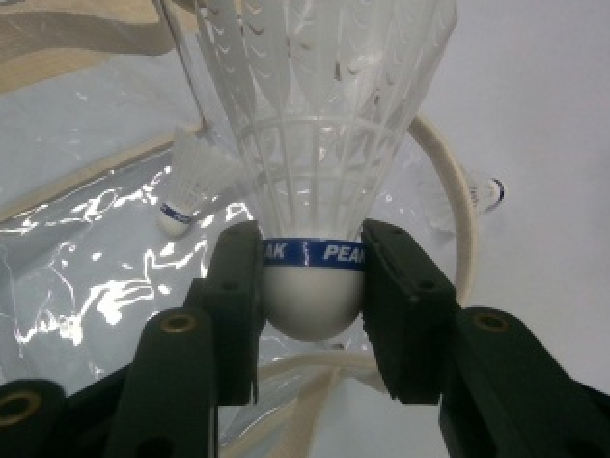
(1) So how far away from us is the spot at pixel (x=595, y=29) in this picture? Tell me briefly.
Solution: 51.1 centimeters or so.
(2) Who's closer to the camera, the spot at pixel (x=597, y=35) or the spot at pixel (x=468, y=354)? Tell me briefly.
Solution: The spot at pixel (x=468, y=354).
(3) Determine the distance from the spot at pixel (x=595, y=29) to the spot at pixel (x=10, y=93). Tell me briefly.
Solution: Roughly 61.8 centimeters.
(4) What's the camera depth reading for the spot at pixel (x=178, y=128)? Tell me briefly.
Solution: Approximately 31.1 centimeters.
